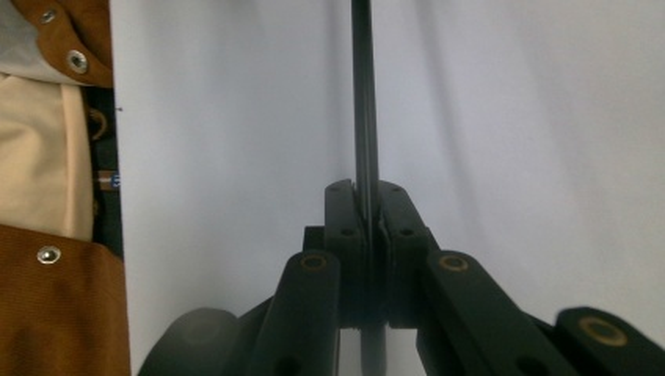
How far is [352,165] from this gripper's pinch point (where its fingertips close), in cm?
3.6

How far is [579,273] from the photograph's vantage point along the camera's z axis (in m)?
0.128

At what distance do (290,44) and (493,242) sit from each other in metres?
0.122

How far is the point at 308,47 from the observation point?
0.155m

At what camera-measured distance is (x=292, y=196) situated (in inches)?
5.78

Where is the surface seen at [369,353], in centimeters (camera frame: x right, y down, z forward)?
(0.9, 4.2, 8.6)

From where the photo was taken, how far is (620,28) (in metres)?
0.137

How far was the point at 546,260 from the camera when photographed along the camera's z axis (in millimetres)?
130

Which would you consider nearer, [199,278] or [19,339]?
[199,278]

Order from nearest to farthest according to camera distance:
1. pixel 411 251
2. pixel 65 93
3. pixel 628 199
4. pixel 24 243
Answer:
pixel 411 251 → pixel 628 199 → pixel 24 243 → pixel 65 93

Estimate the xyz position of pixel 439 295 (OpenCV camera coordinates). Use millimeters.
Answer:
(20, 20, 62)

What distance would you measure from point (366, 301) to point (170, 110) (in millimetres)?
130

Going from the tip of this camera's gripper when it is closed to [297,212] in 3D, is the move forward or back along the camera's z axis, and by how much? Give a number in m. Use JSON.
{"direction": "forward", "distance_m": 0.033}

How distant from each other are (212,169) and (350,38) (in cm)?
8.6

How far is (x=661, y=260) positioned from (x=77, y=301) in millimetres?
289

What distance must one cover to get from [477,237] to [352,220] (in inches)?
2.91

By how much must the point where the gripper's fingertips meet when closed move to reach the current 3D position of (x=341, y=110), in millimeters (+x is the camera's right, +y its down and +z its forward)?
(-5, -40, 36)

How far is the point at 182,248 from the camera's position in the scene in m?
0.150

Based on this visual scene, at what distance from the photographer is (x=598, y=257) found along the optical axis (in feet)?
0.421

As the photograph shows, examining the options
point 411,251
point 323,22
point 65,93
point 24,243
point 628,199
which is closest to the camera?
point 411,251

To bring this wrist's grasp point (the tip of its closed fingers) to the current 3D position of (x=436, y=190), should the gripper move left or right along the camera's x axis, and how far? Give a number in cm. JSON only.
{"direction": "right", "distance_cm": 3.4}

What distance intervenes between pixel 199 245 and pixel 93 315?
119 millimetres

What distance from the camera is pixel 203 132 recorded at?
0.510ft

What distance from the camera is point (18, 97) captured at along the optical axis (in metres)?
0.211

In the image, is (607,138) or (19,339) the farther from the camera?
(19,339)

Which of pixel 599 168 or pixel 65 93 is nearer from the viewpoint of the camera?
pixel 599 168

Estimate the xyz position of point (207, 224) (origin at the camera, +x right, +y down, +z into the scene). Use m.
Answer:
(-0.055, 0.017, 0.150)
